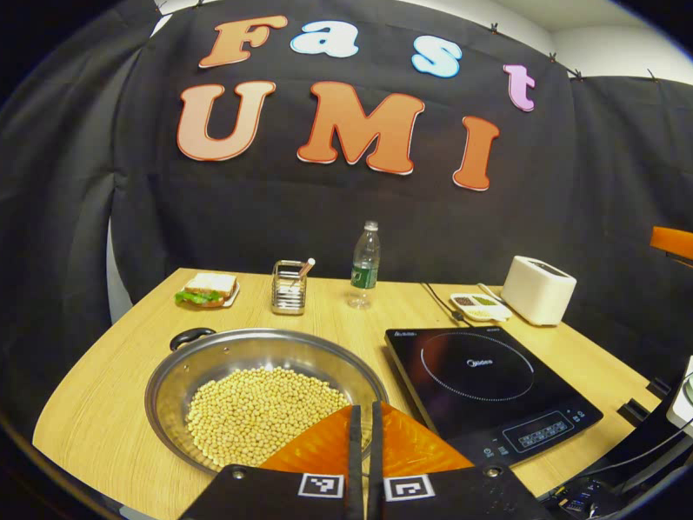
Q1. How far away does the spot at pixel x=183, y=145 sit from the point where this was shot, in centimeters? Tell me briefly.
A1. The camera is 70.9cm from the spot at pixel x=183, y=145.

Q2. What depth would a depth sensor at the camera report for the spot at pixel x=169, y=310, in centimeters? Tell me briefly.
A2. The depth is 51.4cm.

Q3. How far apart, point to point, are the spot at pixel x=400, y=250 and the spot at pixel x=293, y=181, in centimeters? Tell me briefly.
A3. Estimated: 42.2cm.

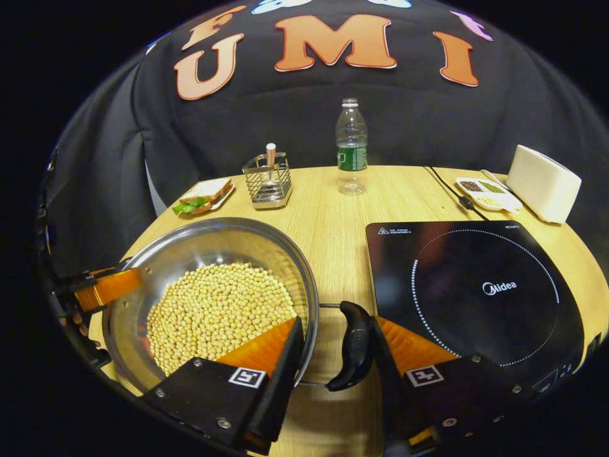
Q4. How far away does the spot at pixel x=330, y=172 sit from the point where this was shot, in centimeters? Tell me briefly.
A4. The camera is 57.4cm from the spot at pixel x=330, y=172.

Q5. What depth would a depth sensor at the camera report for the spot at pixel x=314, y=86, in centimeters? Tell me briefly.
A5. The depth is 47.6cm.

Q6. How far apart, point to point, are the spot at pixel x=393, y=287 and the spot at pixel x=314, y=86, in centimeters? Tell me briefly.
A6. Estimated: 63.6cm.

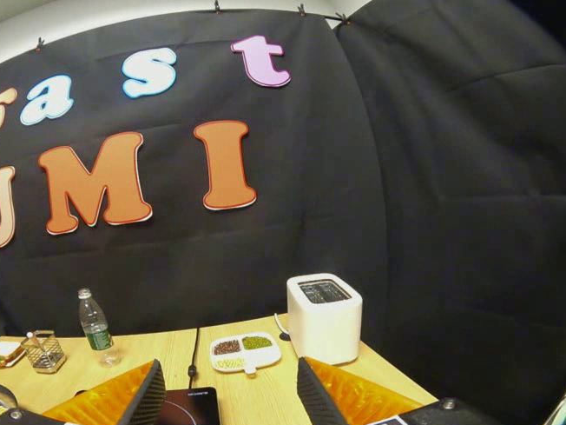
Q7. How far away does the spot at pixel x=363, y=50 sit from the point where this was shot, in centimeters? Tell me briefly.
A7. The camera is 96.7cm from the spot at pixel x=363, y=50.

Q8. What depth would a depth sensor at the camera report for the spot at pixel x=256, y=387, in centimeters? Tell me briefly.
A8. The depth is 42.5cm.

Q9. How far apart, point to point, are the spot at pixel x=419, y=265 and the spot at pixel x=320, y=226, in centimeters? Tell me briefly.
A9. Estimated: 37.4cm.

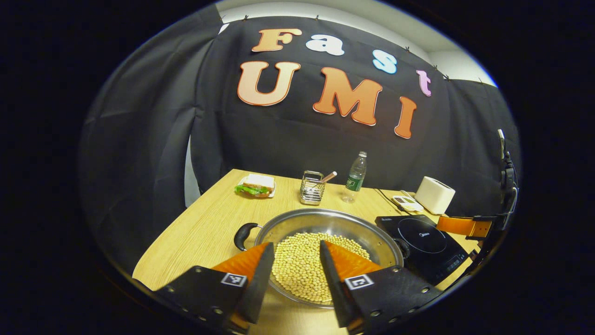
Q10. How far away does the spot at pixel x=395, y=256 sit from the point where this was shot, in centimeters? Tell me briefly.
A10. The camera is 19.1cm from the spot at pixel x=395, y=256.

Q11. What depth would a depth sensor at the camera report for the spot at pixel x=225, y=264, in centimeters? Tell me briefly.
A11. The depth is 8.4cm.

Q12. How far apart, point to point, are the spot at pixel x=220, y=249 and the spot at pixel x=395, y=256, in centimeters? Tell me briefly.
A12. Estimated: 34.5cm.

